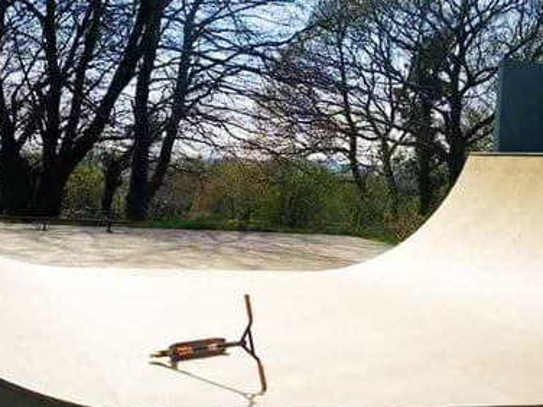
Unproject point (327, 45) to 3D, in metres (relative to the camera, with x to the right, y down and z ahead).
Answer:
(1.57, -4.52, 18.05)

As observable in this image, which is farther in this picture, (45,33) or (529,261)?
(45,33)

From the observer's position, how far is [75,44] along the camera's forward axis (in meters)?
14.2

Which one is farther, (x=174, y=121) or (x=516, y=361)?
(x=174, y=121)

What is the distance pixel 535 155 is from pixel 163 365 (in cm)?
587

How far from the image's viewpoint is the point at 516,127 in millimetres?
10436

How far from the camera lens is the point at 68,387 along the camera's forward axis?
3.11 meters

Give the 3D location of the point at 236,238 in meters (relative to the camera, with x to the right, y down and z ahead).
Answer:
(-0.62, 0.60, 11.14)

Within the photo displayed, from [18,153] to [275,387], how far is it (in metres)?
13.3

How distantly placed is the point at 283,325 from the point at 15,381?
2.53m

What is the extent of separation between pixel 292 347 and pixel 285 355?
211mm

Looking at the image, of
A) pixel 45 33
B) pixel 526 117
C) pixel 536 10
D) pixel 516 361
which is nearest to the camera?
pixel 516 361

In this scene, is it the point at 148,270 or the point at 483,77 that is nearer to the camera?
the point at 148,270

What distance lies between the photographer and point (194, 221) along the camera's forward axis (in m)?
13.2

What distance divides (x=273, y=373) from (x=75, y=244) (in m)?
6.10

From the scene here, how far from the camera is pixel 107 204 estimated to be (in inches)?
664

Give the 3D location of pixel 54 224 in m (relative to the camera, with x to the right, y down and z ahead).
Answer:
(-4.06, 0.38, 11.91)

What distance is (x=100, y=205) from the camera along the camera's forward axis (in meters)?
19.0

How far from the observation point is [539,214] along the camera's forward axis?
725 centimetres

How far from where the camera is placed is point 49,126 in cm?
1463

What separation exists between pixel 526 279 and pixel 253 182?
982cm

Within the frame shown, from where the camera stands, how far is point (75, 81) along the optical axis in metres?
14.3

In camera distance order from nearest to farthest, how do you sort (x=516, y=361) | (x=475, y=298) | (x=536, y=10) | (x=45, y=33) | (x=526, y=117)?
1. (x=516, y=361)
2. (x=475, y=298)
3. (x=526, y=117)
4. (x=45, y=33)
5. (x=536, y=10)
